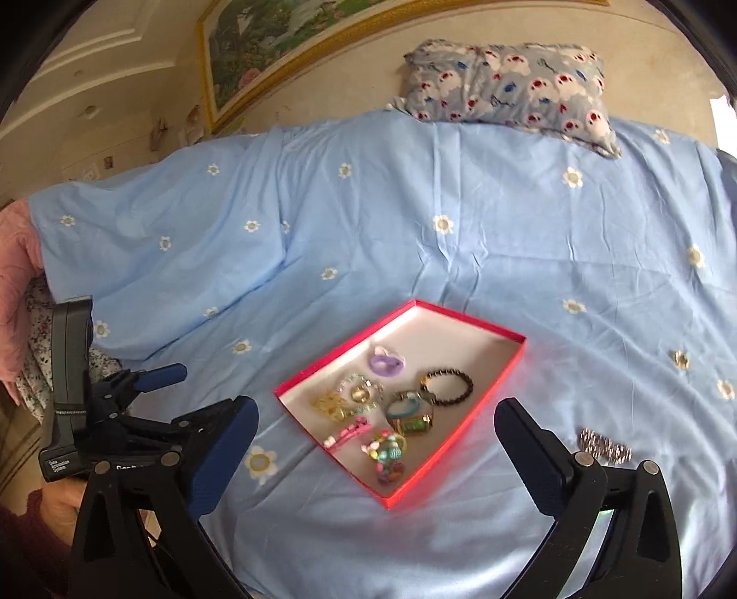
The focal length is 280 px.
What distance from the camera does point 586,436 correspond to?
8.69 inches

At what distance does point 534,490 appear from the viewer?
0.07 m

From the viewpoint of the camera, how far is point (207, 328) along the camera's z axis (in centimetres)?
64.8

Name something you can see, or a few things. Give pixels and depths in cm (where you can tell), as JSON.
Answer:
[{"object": "dark beaded bracelet", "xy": [449, 387]}, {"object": "blue bedsheet", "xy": [415, 231], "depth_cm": 62.9}]

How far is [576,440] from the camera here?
224 mm

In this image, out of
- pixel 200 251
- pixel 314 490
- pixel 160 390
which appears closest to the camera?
pixel 314 490

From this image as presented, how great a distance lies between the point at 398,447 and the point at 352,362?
172mm

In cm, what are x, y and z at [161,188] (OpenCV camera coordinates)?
(-67.1, -40.1, 63.8)

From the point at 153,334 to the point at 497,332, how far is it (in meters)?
0.78

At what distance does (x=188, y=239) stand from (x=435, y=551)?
0.92m

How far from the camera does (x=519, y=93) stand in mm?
408

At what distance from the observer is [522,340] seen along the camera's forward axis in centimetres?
36.0

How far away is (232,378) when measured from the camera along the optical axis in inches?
18.25

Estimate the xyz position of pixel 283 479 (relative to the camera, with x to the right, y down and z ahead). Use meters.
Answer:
(-0.098, 0.176, 0.258)

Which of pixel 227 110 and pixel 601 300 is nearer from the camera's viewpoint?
pixel 601 300

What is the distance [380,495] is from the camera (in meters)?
0.21

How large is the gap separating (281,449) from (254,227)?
0.77 meters

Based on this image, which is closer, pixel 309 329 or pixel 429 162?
pixel 309 329
